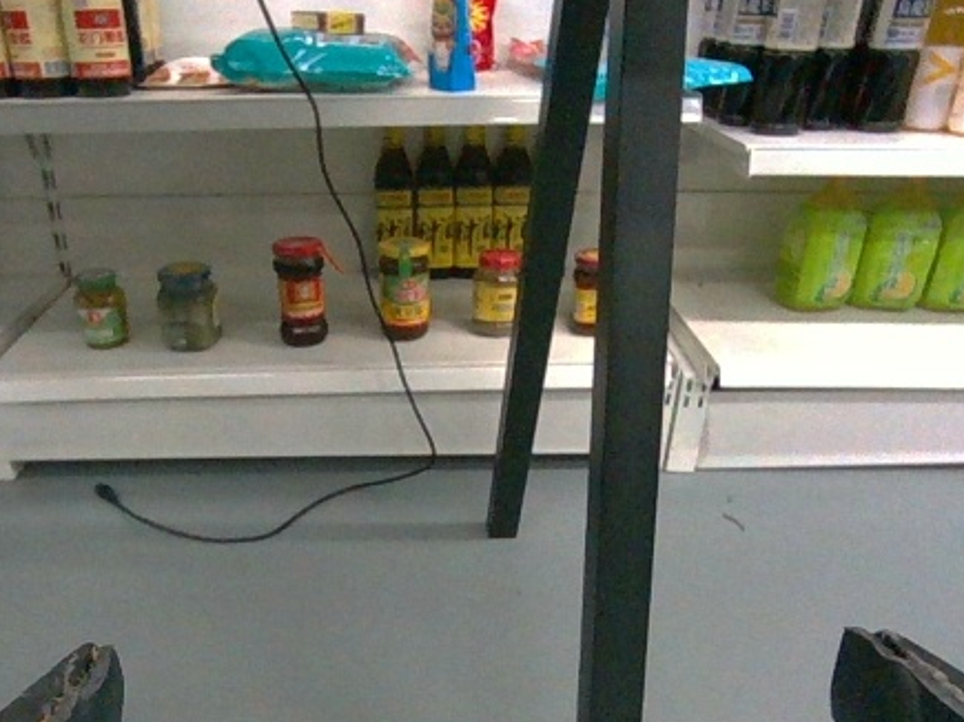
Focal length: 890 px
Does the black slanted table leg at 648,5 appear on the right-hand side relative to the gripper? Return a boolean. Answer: true
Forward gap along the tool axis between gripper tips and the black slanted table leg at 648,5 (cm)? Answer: The forward offset of the black slanted table leg at 648,5 from the gripper's fingertips along the gripper's axis is 40.0 cm.
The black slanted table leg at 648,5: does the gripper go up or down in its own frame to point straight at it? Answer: To aim directly at the black slanted table leg at 648,5, the end effector must shift, in its own frame, up.
